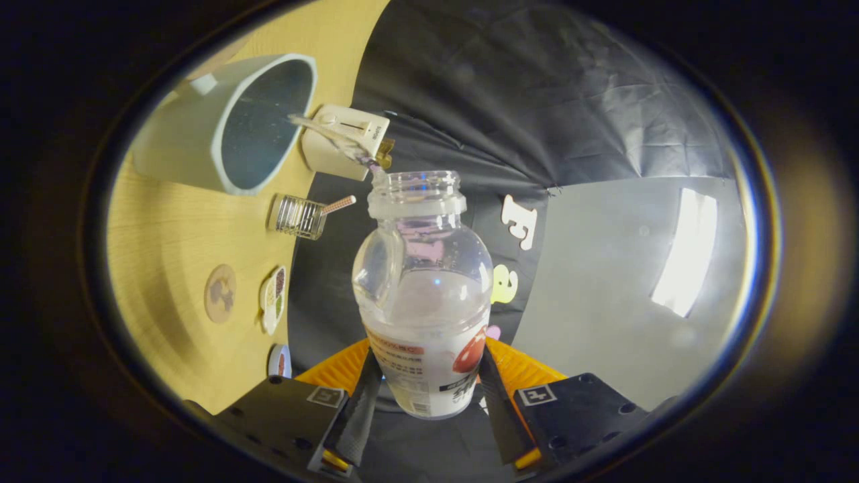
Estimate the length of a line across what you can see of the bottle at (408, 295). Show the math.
Real span ≈ 5.9 cm
Edges: (354, 295), (490, 295)
Apparent span = 490 − 354 = 136 px
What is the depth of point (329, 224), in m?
0.721
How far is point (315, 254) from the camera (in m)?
0.698
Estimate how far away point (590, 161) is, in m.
0.886
